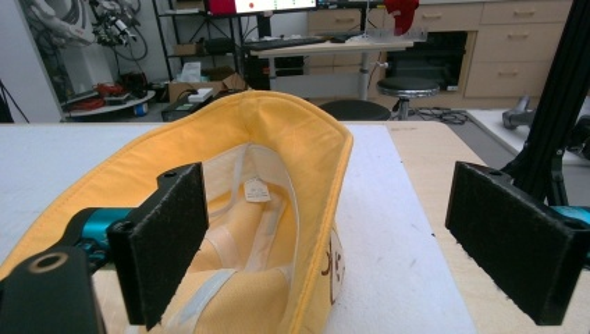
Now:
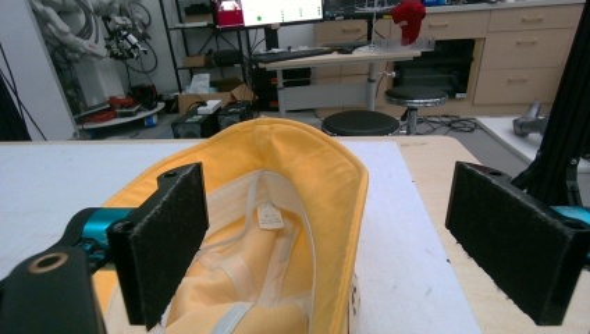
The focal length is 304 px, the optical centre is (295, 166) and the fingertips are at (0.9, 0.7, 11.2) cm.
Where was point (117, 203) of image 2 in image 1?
[99, 174]
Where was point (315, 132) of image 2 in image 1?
[302, 103]
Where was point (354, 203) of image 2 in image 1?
[336, 162]
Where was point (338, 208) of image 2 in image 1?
[322, 171]
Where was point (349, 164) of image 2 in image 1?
[335, 132]
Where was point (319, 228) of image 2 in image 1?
[303, 193]
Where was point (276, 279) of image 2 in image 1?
[262, 251]
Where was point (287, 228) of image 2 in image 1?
[274, 202]
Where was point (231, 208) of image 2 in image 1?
[217, 182]
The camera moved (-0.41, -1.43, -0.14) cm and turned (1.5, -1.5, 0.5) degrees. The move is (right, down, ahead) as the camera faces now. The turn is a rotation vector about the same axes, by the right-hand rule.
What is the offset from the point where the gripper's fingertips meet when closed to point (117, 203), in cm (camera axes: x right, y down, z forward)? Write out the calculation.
In image 1: (99, 174)
Lens distortion: small
With the camera's turn undone = (99, 174) rotated by (-1.5, 1.5, -0.5) degrees = (110, 183)
Parallax in y = 183 - 203 = -20 px
Pixels from centre = 183 - 166 = 17 px
Depth = (focal length * move down - pixels from centre * move ahead) / parallax = (304 * (-1.43) - 17 * (-0.14)) / (-20) = (-434.72 - (-2.38)) / (-20) = -432.34 / (-20) = 21.6 cm
Right of the camera ≈ -12.8 cm
Down from the camera ≈ 2.7 cm
Offset = (right, down, depth) - fingertips = (-12.8, 2.7, 21.6) - (0.9, 0.7, 11.2) = (-13.7, 2.0, 10.4) cm
Between the fingers? no
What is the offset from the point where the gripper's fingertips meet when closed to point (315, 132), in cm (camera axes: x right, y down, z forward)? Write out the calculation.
In image 1: (302, 103)
Lens distortion: small
With the camera's turn undone = (302, 103) rotated by (-1.5, 1.5, -0.5) degrees = (309, 111)
Parallax in y = 111 - 132 = -21 px
Pixels from centre = 111 - 166 = -55 px
Depth = (focal length * move down - pixels from centre * move ahead) / parallax = (304 * (-1.43) - (-55) * (-0.14)) / (-21) = (-434.72 - 7.7) / (-21) = -442.42 / (-21) = 21.1 cm
Right of the camera = (x - centre x) * depth / focal length = (315 - 295) * 21.1 / 304 = 1.4 cm
Down from the camera = (y - centre y) * depth / focal length = (132 - 166) * 21.1 / 304 = -2.4 cm
Offset = (right, down, depth) - fingertips = (1.4, -2.4, 21.1) - (0.9, 0.7, 11.2) = (0.5, -3.1, 9.9) cm
Between the fingers? no
